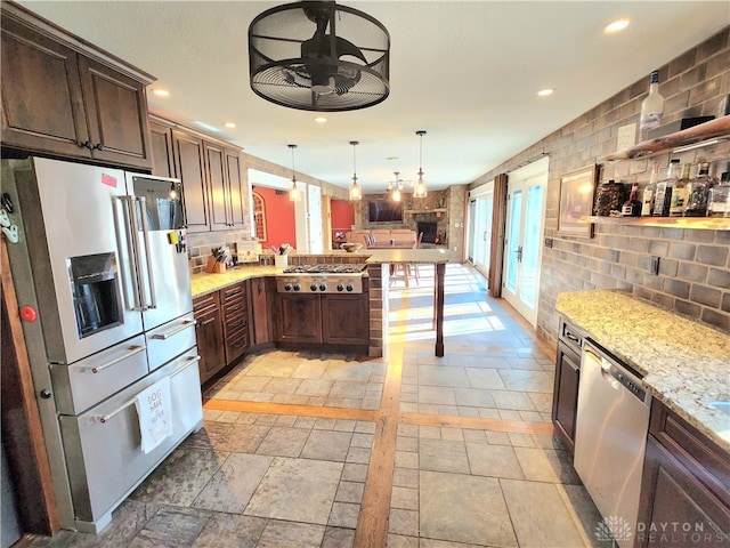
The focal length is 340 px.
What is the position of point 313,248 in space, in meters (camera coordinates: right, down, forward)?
(-1.17, -0.58, 7.55)

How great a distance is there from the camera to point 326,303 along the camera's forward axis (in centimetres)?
355

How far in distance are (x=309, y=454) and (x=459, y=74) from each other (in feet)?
8.35

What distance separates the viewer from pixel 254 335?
3584 mm

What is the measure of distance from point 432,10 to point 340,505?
239 cm

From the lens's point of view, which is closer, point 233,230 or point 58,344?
point 58,344

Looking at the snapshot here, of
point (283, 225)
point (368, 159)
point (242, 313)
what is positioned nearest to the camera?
point (242, 313)

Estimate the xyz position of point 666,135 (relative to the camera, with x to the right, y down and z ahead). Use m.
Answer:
(1.58, -0.73, 1.76)

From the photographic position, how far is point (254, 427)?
2.39 m

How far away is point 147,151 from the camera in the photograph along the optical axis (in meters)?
2.06

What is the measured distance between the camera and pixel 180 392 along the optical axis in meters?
2.12

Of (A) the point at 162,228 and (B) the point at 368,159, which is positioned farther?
(B) the point at 368,159

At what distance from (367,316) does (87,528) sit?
2.47m

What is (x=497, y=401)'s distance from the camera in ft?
8.78

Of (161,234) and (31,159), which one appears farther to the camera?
(161,234)

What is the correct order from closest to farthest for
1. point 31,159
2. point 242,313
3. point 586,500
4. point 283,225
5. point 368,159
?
1. point 31,159
2. point 586,500
3. point 242,313
4. point 368,159
5. point 283,225

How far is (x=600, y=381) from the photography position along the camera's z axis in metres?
1.56

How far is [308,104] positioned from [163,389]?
1759 mm

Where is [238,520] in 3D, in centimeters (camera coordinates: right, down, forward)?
(-63, 122, 167)

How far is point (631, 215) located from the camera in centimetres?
205

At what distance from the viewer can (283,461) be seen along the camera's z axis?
6.75 feet

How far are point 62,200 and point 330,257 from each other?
2721 mm

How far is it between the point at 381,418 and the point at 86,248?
81.3 inches
